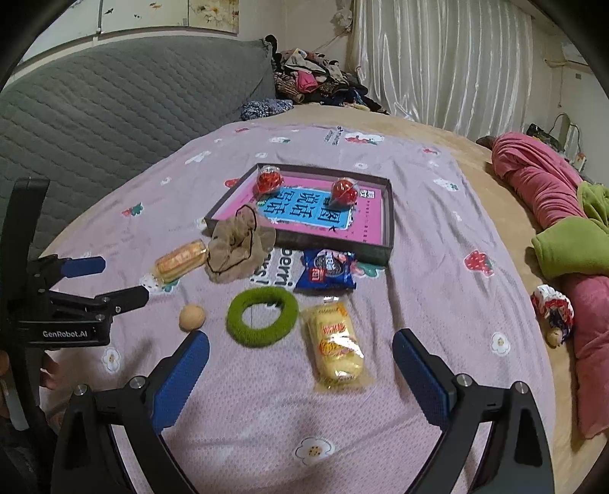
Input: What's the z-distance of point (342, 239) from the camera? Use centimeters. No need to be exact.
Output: 32 centimeters
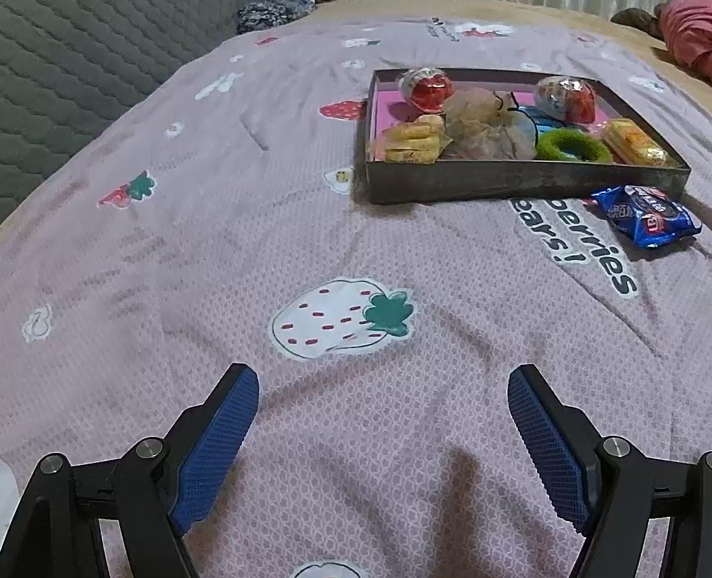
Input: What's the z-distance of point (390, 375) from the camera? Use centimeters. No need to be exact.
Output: 18 centimeters
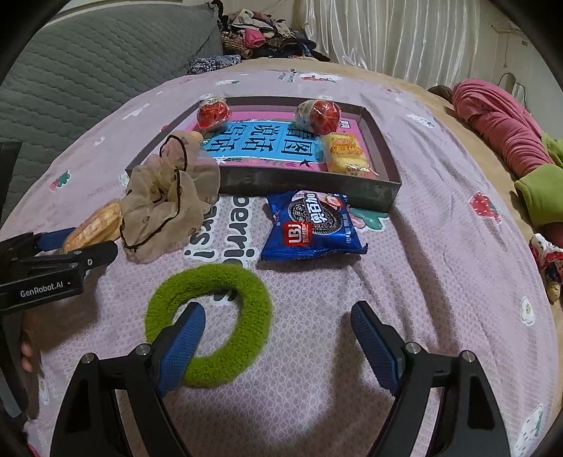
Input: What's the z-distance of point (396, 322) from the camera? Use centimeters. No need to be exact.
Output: 12 centimeters
